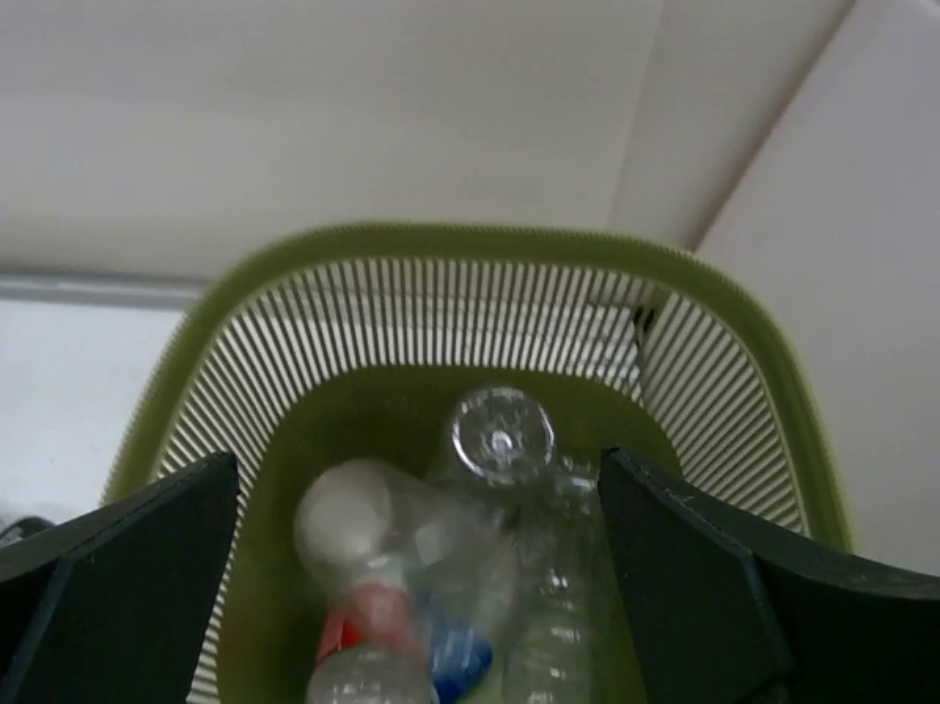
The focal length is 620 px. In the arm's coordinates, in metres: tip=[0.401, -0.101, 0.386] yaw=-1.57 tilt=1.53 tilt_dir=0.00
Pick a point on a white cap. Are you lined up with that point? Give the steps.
White cap: at (345, 511)
Where the gripper would land if lowered vertically: (425, 671)
Error right in the picture: about -0.046 m
Error up in the picture: about 0.079 m
Picture right, in the arm's axes = (cos(yaw), sin(yaw)) = (cos(-1.57), sin(-1.57)) = (0.001, -1.000)
Picture up, in the arm's axes = (-sin(yaw), cos(yaw)) = (1.000, 0.001)
Move = error right * picture right + error up * picture up = -0.046 * (0.001, -1.000) + 0.079 * (1.000, 0.001) = (0.079, 0.046) m
Goal = tip + move = (0.401, -0.101) + (0.079, 0.046) = (0.480, -0.055) m
Distance to move = sqrt(0.079^2 + 0.046^2) = 0.091 m
Lined up (within 0.02 m)? 0.091 >= 0.02, so no
